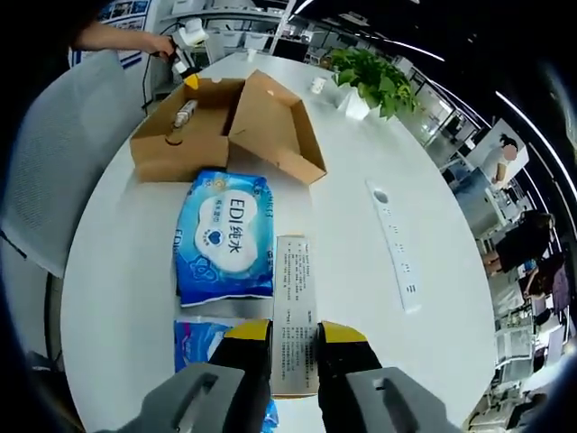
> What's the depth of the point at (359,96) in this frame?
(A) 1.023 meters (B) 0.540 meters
(B) 0.540 meters
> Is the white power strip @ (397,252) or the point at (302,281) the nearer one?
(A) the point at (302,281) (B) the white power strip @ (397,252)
(A) the point at (302,281)
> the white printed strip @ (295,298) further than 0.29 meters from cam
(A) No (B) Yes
(A) No
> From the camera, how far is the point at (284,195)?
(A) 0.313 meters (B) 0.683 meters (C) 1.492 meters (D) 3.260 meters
(A) 0.313 meters
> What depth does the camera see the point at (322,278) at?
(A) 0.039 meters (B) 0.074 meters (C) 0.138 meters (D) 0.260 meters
(D) 0.260 meters
